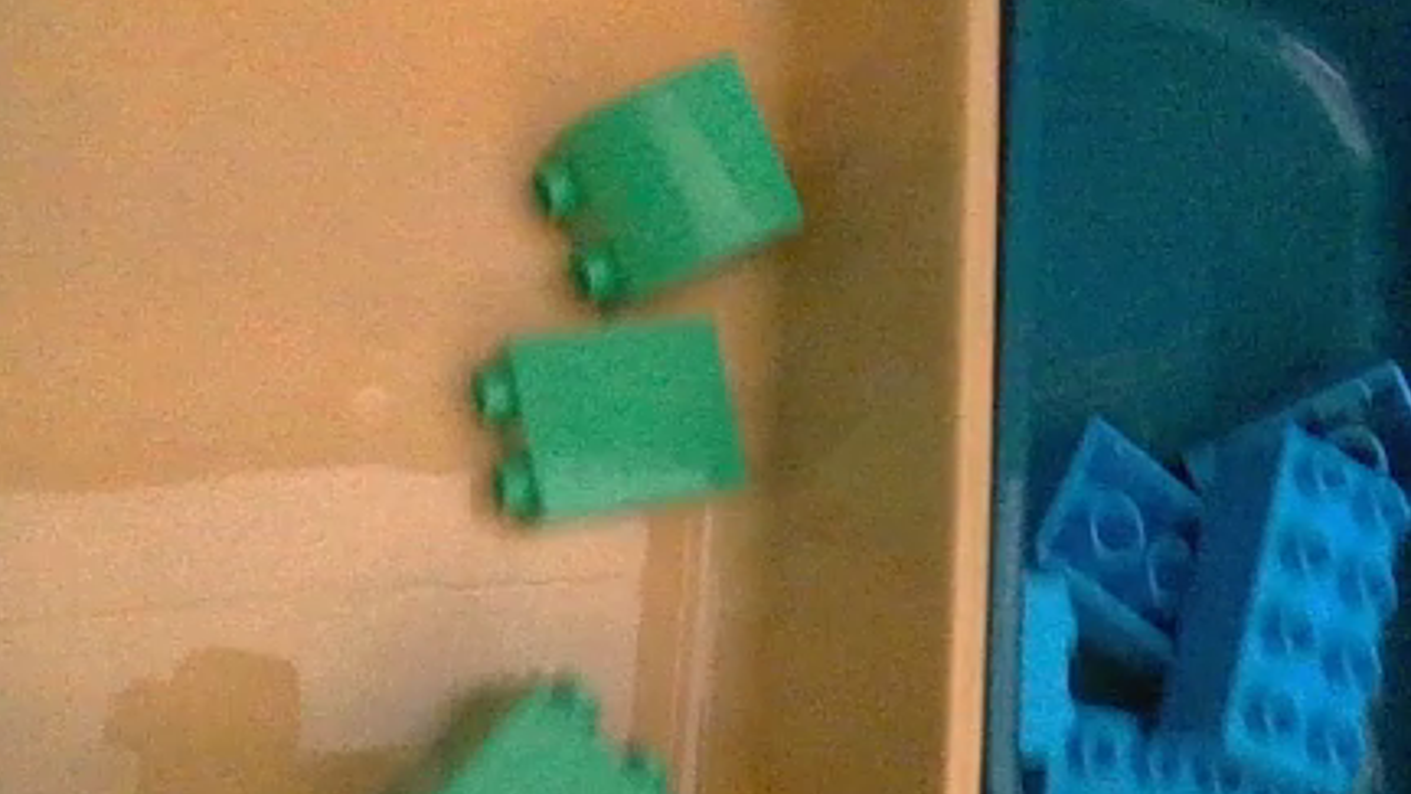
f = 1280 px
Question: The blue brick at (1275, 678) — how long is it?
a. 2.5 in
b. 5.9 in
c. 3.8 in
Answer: a.

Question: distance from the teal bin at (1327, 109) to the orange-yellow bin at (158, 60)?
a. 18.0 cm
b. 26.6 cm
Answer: b.

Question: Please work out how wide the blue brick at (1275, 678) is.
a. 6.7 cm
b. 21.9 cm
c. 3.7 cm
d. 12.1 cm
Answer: c.

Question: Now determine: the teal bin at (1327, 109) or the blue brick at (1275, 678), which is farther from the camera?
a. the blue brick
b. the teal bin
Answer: b.

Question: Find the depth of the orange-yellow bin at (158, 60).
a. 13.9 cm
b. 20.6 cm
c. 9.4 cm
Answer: b.

